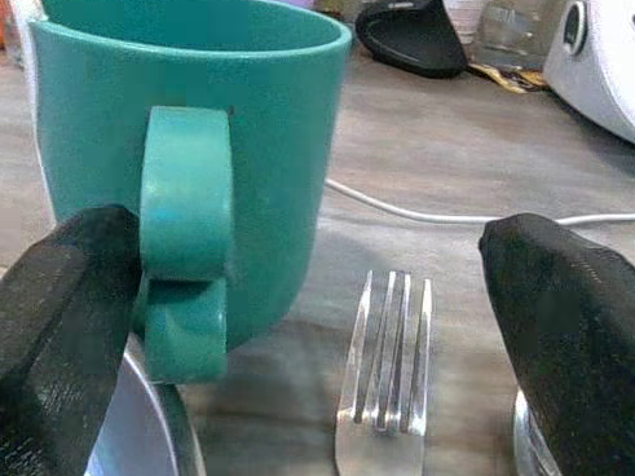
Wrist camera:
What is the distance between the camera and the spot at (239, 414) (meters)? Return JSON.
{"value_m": 0.141}

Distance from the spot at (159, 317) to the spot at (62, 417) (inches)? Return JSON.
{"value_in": 1.0}

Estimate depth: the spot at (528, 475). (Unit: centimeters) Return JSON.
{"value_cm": 12.7}

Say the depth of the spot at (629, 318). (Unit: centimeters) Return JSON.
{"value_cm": 6.7}

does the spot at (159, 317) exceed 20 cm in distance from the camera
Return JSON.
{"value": false}

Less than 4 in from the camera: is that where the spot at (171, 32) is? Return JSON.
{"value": false}

